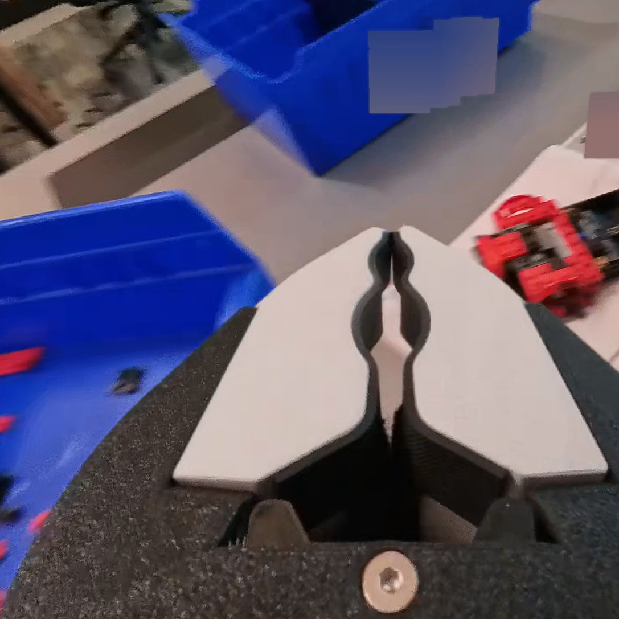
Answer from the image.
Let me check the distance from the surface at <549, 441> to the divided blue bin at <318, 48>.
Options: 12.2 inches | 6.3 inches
12.2 inches
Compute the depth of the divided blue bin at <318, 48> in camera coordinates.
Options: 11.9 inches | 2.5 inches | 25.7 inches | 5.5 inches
11.9 inches
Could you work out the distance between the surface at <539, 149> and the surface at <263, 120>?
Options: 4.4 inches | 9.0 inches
9.0 inches
